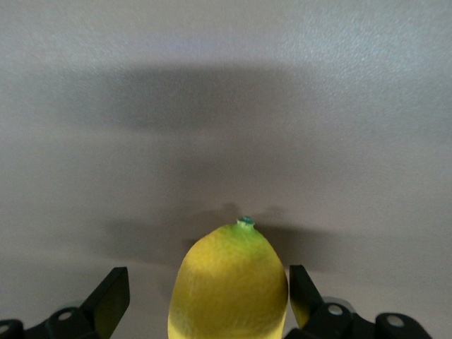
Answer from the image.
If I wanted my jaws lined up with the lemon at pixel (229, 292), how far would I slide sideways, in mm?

11 millimeters right

